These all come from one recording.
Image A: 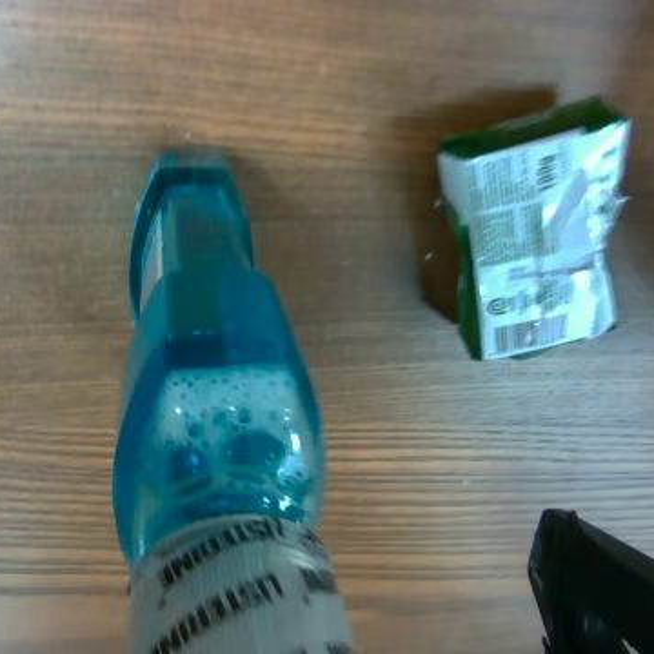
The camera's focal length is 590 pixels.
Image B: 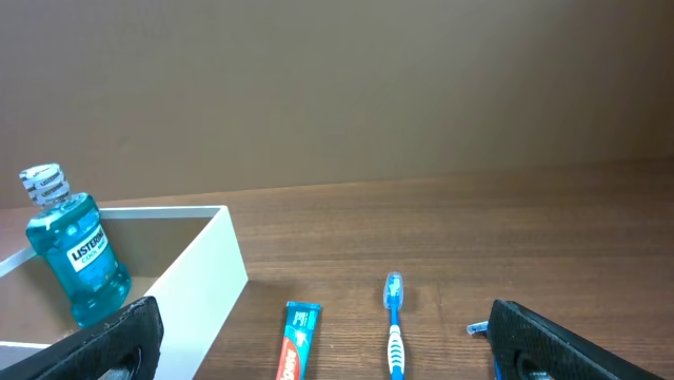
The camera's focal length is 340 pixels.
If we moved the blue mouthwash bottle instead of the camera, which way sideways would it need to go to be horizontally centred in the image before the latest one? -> right
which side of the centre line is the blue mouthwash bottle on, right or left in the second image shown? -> left
